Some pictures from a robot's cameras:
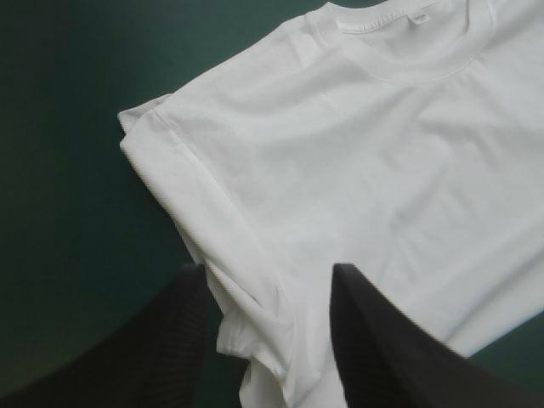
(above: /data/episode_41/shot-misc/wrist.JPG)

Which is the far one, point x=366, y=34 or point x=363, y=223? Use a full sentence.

Of the pair point x=366, y=34 and point x=363, y=223, the one farther out is point x=366, y=34.

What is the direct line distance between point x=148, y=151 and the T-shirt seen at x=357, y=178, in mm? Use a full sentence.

The distance from point x=148, y=151 to the T-shirt seen at x=357, y=178 is 166 millimeters.

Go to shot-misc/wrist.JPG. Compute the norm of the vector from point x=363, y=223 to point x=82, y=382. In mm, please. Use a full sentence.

In the real scene, point x=363, y=223 and point x=82, y=382 are separated by 288 millimeters, point to point.

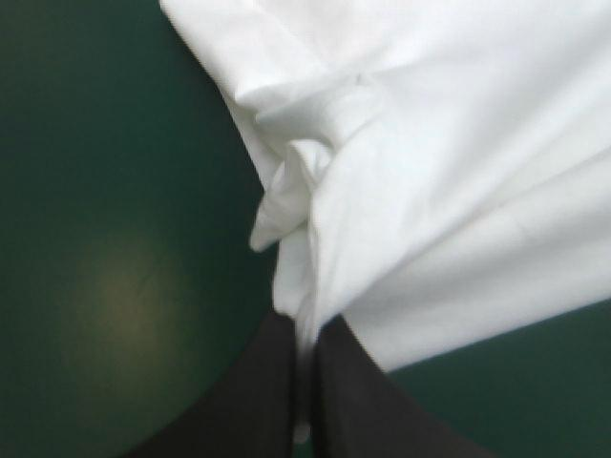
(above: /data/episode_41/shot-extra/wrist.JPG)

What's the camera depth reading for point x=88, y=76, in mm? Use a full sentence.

The camera is separated from point x=88, y=76 by 244 millimeters.

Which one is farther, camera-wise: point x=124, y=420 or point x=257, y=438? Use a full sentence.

Depth comparison of point x=124, y=420 and point x=257, y=438: the farther is point x=124, y=420.

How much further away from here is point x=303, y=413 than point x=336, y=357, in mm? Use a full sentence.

The depth of point x=303, y=413 minus the depth of point x=336, y=357 comes out to 20 millimeters.

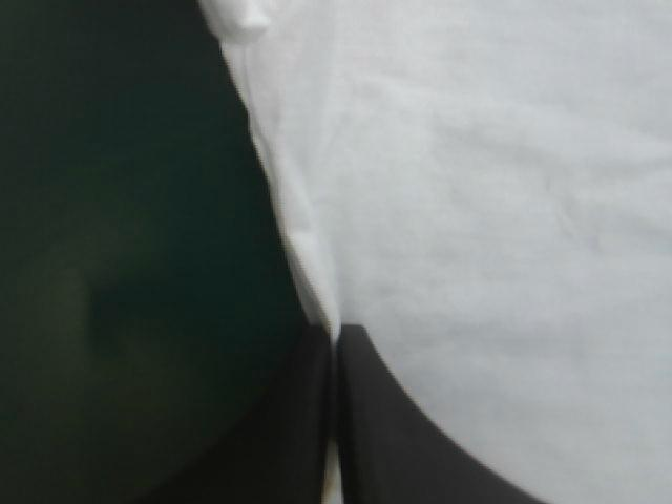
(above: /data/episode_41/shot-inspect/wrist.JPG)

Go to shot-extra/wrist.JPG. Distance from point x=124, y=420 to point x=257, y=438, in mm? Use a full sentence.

Point x=124, y=420 lies at a distance from point x=257, y=438 of about 209 millimeters.

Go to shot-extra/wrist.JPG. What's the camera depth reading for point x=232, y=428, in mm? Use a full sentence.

Looking through the camera, point x=232, y=428 is about 64 millimeters away.

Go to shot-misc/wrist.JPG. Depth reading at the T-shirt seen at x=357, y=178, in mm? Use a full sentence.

Seen from the camera, the T-shirt seen at x=357, y=178 lies at a depth of 342 millimeters.

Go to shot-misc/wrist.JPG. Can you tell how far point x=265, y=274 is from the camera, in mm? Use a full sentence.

The depth of point x=265, y=274 is 299 millimeters.

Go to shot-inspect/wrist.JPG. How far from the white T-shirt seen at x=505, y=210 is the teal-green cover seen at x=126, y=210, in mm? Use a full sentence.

distance from the teal-green cover seen at x=126, y=210 to the white T-shirt seen at x=505, y=210 is roughly 85 millimeters

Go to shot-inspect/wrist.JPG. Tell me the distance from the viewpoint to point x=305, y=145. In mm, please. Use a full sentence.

Looking through the camera, point x=305, y=145 is about 117 millimeters away.

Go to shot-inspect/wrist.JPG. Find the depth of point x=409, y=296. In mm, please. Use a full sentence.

Seen from the camera, point x=409, y=296 lies at a depth of 122 millimeters.

